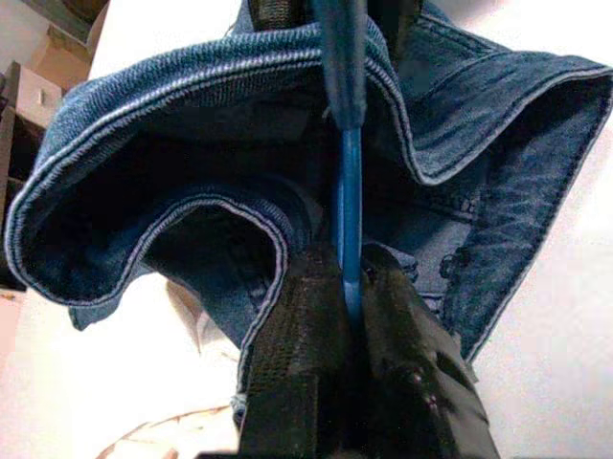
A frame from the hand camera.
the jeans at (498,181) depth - 0.16 metres
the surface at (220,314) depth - 0.13 metres
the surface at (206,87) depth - 0.07 metres
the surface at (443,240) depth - 0.16 metres
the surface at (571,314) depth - 0.13 metres
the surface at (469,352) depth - 0.15 metres
